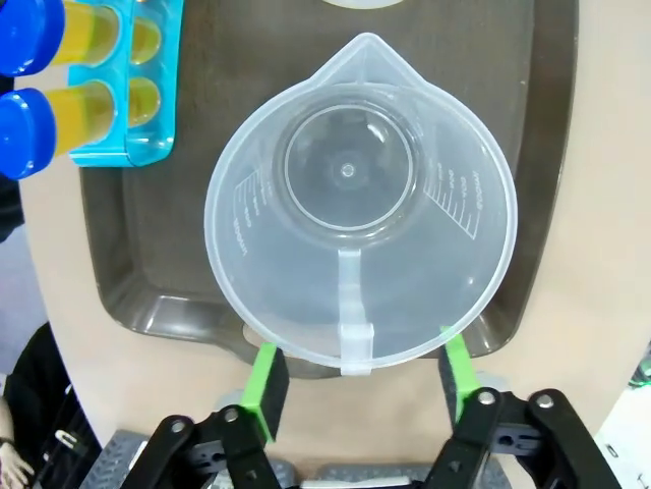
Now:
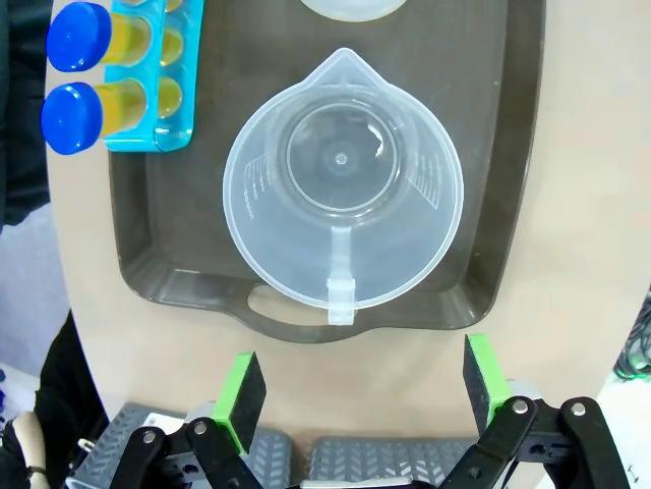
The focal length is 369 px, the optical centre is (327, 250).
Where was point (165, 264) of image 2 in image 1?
[149, 291]
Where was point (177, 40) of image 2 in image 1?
[154, 33]
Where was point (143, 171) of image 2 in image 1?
[121, 188]
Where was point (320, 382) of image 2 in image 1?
[325, 412]
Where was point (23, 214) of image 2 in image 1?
[5, 233]
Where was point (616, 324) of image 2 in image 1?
[635, 337]
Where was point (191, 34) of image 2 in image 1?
[171, 26]
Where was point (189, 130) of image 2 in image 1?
[170, 139]
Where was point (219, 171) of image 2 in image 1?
[204, 187]
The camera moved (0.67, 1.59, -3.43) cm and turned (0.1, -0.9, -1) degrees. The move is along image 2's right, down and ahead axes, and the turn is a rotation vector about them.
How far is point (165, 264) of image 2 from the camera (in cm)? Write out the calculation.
In image 1: (149, 291)
Lens distortion: too large to triangulate
Estimated depth ≈ 28.1 cm
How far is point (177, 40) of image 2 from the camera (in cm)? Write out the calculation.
In image 1: (154, 33)
Lens distortion: too large to triangulate
Estimated depth ≈ 19.4 cm
